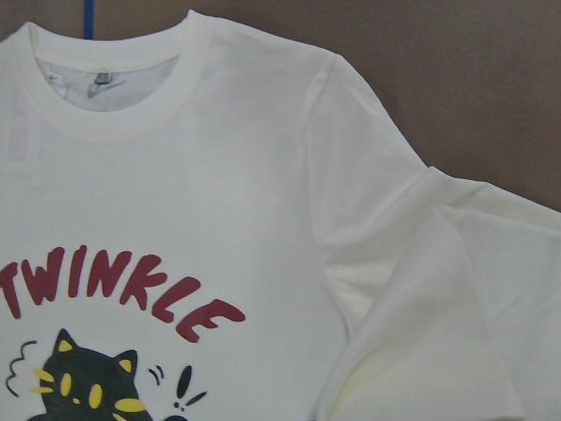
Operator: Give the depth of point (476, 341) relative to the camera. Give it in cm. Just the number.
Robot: 28.2
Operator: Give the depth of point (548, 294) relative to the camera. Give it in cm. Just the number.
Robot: 29.5
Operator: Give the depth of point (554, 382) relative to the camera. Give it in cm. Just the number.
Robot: 28.6
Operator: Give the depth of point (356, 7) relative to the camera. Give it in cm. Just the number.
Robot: 34.8
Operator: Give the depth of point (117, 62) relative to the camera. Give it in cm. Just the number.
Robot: 40.4
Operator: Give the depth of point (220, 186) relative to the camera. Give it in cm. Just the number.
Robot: 37.4
